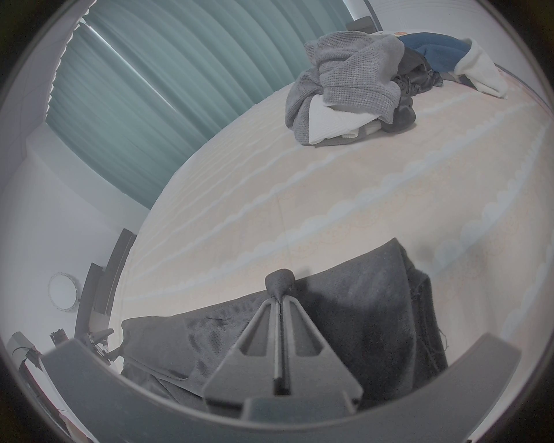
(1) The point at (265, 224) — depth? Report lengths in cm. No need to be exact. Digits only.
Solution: 18
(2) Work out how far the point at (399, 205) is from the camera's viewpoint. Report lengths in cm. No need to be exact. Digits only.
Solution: 10
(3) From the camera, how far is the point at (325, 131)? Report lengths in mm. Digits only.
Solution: 171
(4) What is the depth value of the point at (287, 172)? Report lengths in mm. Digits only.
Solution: 206
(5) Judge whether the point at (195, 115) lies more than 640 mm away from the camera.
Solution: Yes
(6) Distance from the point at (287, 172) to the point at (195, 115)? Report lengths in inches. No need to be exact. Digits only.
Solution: 55
